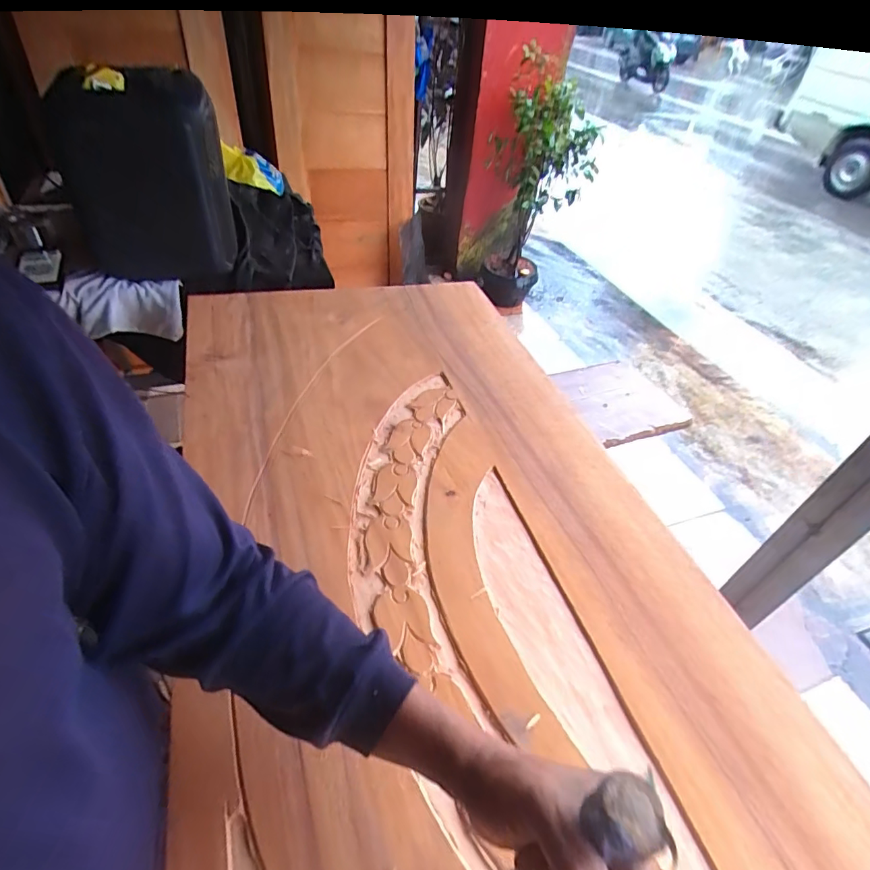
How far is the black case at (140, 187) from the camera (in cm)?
89.8
